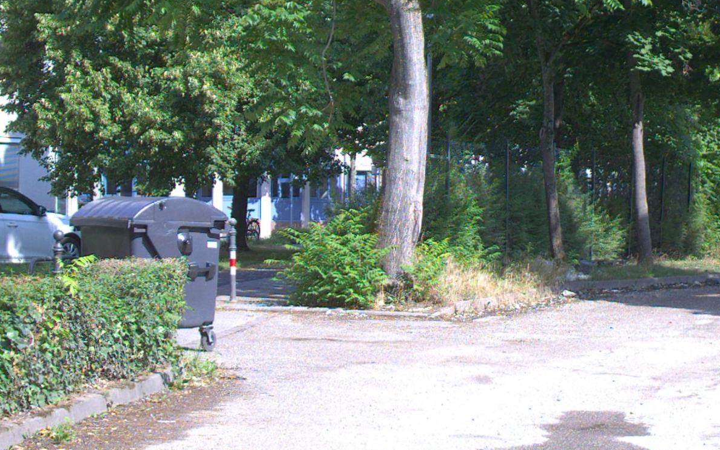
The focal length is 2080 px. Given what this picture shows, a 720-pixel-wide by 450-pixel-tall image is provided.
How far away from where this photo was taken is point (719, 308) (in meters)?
29.9

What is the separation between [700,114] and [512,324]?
614 inches

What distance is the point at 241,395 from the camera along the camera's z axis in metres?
16.7

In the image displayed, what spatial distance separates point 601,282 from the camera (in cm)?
3264

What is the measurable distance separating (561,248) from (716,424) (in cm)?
1776

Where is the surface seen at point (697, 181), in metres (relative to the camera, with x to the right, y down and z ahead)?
(7.35, -0.94, 45.07)

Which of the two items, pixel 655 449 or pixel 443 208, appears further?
pixel 443 208

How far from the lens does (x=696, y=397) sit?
694 inches

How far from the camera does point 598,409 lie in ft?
54.2

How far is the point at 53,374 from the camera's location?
1282 cm

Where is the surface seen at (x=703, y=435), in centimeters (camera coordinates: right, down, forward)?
(244, 149, 1473)

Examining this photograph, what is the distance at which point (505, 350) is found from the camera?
2229cm

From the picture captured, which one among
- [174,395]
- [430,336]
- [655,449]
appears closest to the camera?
[655,449]

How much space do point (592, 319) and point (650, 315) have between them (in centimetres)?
158

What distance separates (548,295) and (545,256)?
3.82m

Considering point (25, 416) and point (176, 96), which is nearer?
point (25, 416)

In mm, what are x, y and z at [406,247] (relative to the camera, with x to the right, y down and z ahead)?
(561, 265, 25174)

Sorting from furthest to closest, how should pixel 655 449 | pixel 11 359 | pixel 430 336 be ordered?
pixel 430 336 > pixel 655 449 > pixel 11 359

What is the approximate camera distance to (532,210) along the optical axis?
3144 centimetres

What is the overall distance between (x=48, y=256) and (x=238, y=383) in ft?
52.4

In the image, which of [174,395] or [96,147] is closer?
[174,395]

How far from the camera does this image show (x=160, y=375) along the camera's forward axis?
51.0 feet

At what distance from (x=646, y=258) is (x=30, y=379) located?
28094 millimetres
